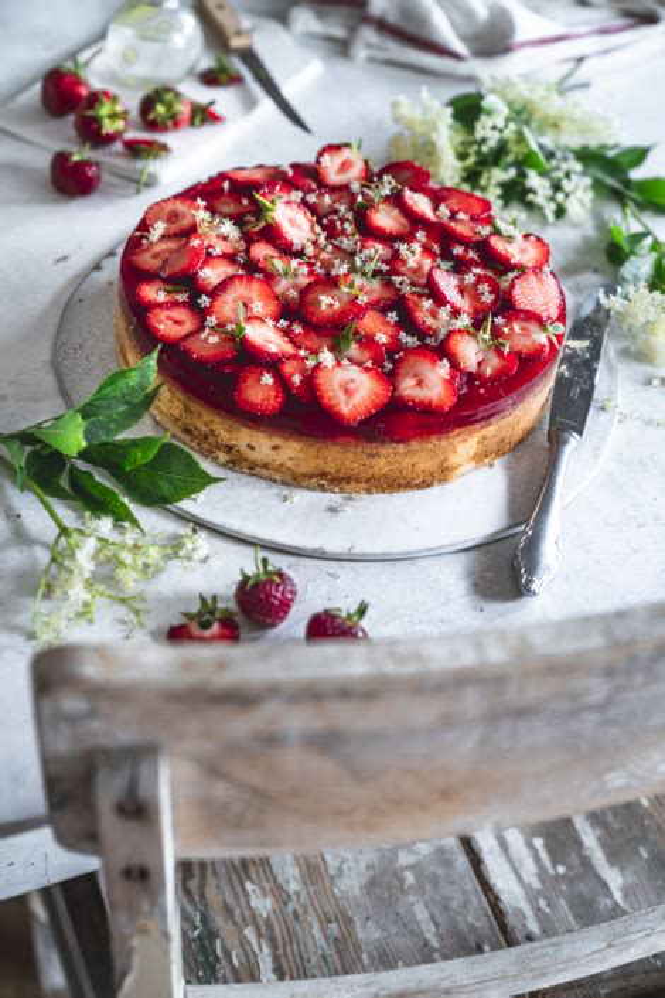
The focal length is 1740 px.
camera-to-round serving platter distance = 94.8 centimetres
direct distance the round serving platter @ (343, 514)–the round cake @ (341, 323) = 10.9 centimetres
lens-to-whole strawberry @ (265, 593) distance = 87.1 centimetres
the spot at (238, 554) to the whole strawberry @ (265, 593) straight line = 5.9 centimetres
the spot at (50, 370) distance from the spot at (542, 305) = 28.8 centimetres
